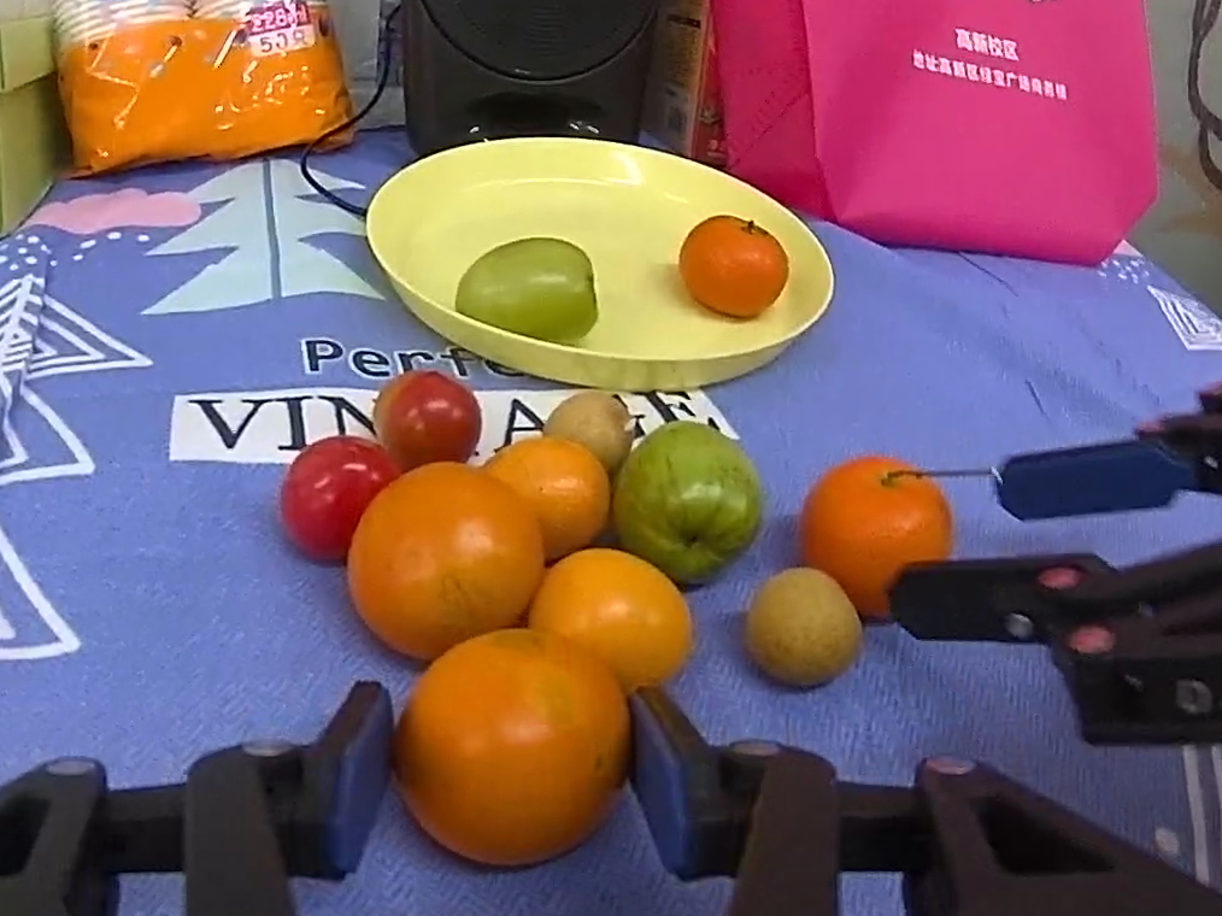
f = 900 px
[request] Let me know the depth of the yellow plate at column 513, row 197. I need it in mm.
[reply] roughly 412 mm
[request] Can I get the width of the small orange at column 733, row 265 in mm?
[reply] roughly 45 mm
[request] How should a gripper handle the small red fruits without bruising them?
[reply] Grip gently, with light pressure.
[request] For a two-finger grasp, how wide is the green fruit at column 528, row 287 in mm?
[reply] roughly 45 mm
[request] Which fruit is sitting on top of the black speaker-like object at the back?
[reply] No fruit is on top of the black object; the fruits in view are on the cloth, in the dish or held by a gripper.
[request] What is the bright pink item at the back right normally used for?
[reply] It is a bag, normally used for carrying things.
